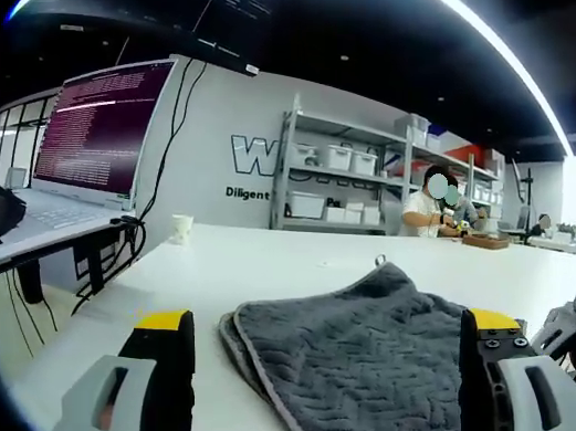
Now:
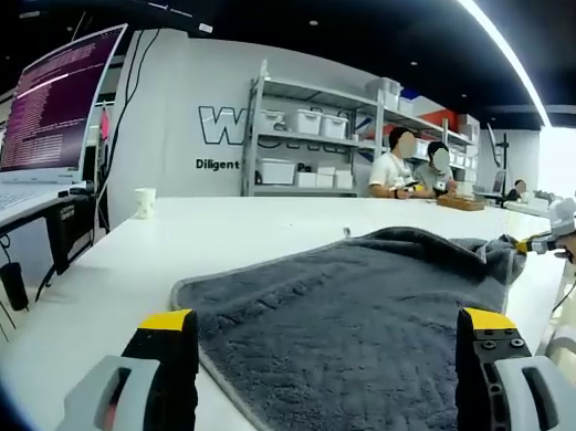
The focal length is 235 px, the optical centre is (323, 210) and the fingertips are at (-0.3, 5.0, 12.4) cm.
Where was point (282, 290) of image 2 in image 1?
[319, 322]
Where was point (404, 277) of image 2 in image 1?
[428, 315]
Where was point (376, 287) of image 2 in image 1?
[403, 323]
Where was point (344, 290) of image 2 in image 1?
[374, 324]
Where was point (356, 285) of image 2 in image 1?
[385, 320]
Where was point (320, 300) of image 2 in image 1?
[351, 331]
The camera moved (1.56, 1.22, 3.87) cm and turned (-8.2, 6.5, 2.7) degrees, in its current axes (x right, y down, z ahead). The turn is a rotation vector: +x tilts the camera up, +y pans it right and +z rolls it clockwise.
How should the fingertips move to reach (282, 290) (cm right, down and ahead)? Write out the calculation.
In image 1: (319, 322)
Lens distortion: too large to triangulate
Depth ≈ 26.2 cm
Right of the camera ≈ -4.9 cm
Down from the camera ≈ 9.3 cm
From the fingertips = (right, down, depth) − fingertips = (-4.9, 9.3, 26.2) − (-0.3, 5.0, 12.4) = (-4.6, 4.3, 13.8) cm
Would the fingertips close on that exact spot? no
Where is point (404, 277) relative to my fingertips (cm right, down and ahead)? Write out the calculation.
In image 1: (428, 315)
Lens distortion: too large to triangulate
Depth ≈ 32.0 cm
Right of the camera ≈ 11.8 cm
Down from the camera ≈ 9.9 cm
From the fingertips = (right, down, depth) − fingertips = (11.8, 9.9, 32.0) − (-0.3, 5.0, 12.4) = (12.1, 4.9, 19.6) cm
Would the fingertips close on that exact spot? no
